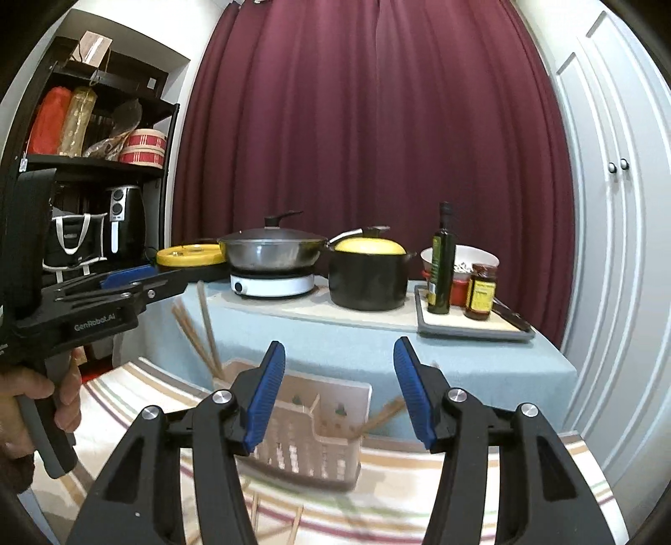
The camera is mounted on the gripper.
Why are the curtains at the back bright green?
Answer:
They're not green; they're dark red.
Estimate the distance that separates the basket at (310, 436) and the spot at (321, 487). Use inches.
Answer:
4.1 in
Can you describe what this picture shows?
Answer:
A gripper with blue-padded jaws is held over a striped tablecloth with a pale plastic basket and wooden sticks, in front of a table of cookware and bottles, while a hand holds another gripper at the left.
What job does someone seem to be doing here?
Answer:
Apparently putting wooden sticks into a basket
